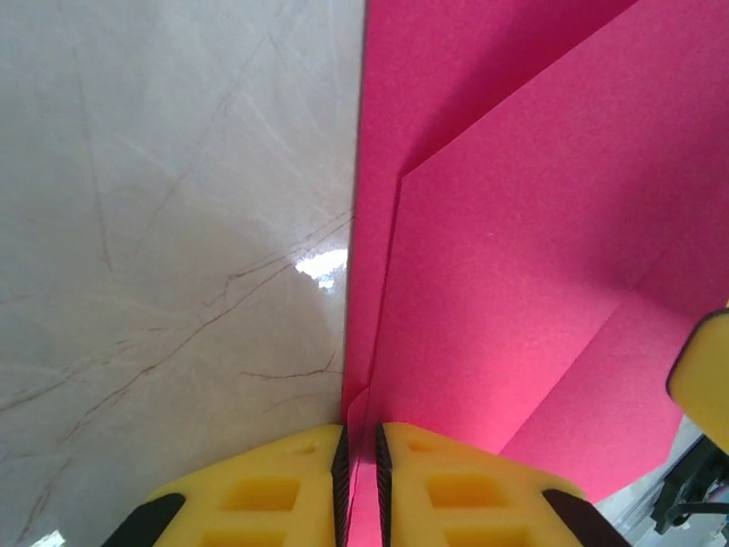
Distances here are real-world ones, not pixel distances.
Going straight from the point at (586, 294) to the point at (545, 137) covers 4.8 centimetres.
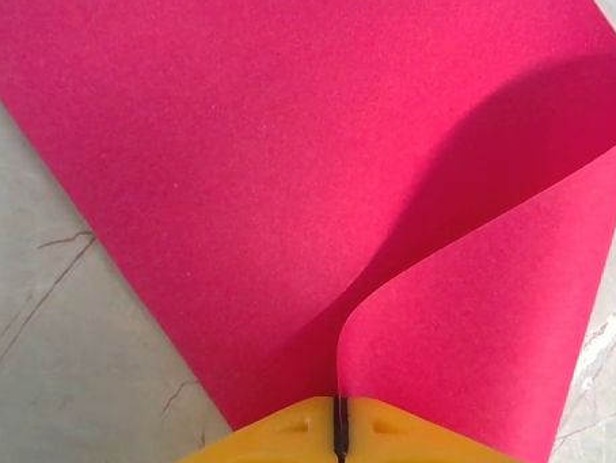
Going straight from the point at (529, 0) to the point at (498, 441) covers 8.7 centimetres.
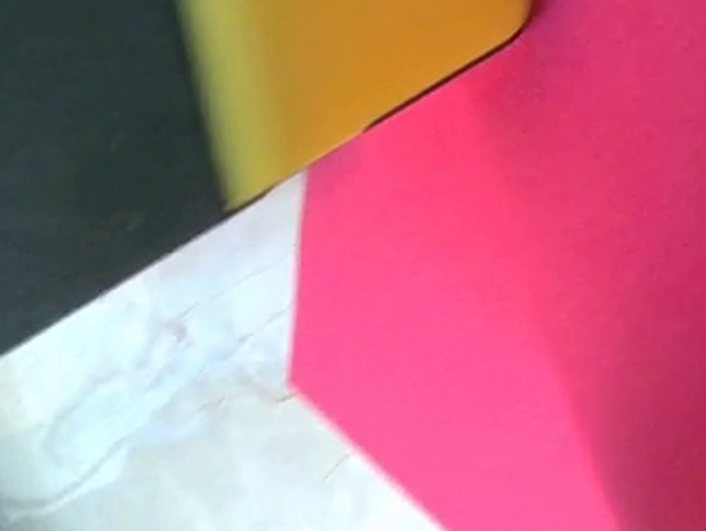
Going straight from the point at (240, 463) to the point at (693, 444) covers 11.4 centimetres.
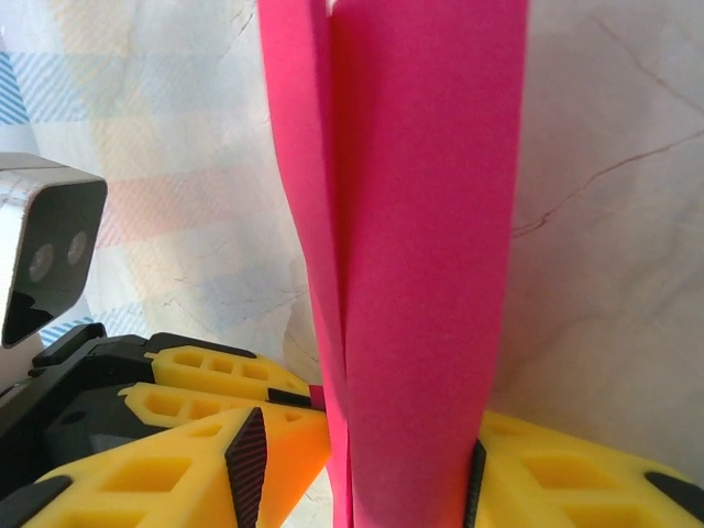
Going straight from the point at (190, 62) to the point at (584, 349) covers 15.9 centimetres.
